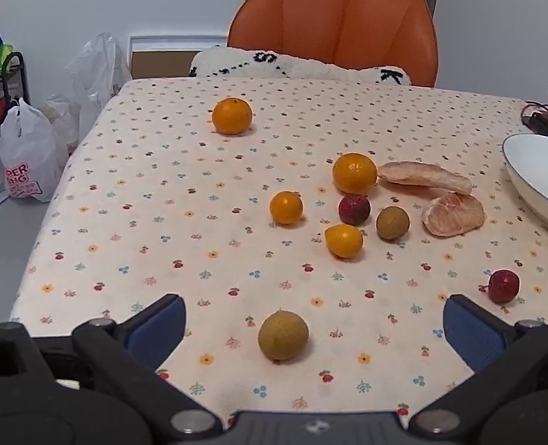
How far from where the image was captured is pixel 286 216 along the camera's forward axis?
12.43 inches

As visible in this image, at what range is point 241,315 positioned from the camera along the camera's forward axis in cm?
24.9

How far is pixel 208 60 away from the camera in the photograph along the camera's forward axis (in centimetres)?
85.4

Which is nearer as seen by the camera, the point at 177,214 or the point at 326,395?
the point at 326,395

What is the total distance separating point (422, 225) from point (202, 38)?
159.8 cm

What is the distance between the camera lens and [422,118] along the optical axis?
53.4 cm

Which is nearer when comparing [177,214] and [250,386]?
[250,386]

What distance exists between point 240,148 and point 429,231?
0.661ft

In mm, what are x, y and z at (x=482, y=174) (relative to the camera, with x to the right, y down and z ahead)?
(230, -52, 421)

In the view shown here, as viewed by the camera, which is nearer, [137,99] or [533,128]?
[137,99]

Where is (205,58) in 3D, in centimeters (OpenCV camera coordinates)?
(-15.4, -35.6, 85.9)

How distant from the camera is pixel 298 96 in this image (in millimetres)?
551

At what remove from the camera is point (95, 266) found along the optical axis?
10.58 inches

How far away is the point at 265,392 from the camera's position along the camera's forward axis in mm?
209

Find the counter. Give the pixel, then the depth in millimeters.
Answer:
(141, 184), 352 millimeters

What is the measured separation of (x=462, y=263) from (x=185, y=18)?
165.8 cm

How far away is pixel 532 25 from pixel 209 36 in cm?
128.9

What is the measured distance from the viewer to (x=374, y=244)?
31.3 centimetres
